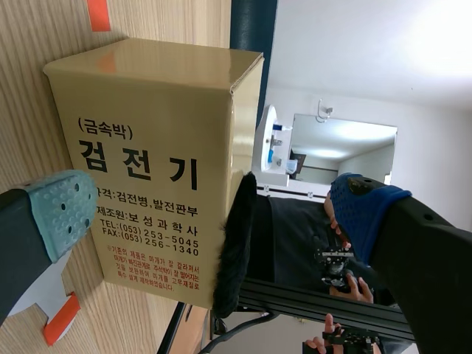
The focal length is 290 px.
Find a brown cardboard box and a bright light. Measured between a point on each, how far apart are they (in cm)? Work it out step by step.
Brown cardboard box: pixel (158, 114), depth ≈ 14.3 cm
Bright light: pixel (351, 130), depth ≈ 292.8 cm
Difference in the image plane ≈ 124.4 cm
Depth difference = 292.8 - 14.3 = 278.5 cm
Straight-line distance = √(difference in the image plane² + depth difference²) = √(124.4² + 278.5²) = 305.0 cm
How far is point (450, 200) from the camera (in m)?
2.596
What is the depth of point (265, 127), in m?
2.531
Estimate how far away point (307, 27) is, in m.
1.839
